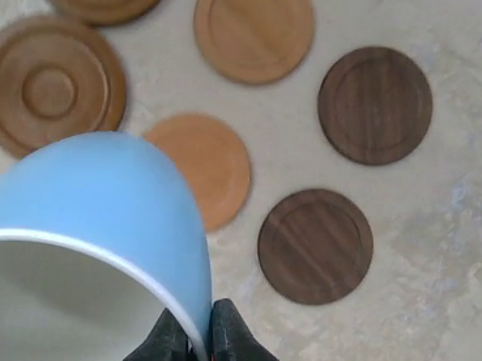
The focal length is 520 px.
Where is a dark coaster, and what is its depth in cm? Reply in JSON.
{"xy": [316, 238], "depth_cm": 39.8}
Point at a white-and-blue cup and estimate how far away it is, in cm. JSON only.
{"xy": [52, 275], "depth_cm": 17.8}
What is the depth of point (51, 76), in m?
0.375
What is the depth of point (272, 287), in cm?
40.3
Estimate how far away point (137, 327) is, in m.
0.185
